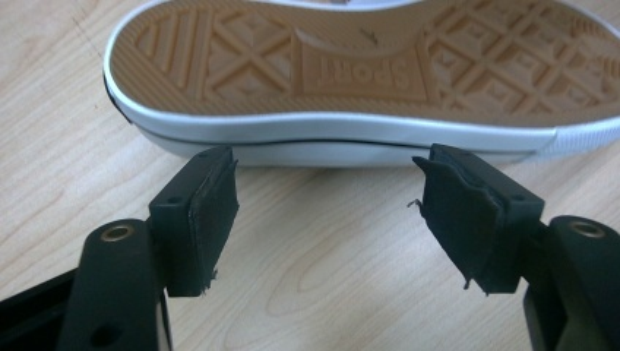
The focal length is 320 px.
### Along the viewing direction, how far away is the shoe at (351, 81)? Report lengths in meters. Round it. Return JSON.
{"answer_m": 0.13}

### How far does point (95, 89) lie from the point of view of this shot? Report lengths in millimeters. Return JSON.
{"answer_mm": 193}

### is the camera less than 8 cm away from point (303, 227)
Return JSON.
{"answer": false}

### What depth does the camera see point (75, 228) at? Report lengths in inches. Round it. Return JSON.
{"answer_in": 7}

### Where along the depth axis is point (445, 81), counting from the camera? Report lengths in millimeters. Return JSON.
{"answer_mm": 134}

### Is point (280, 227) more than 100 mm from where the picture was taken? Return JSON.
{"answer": true}

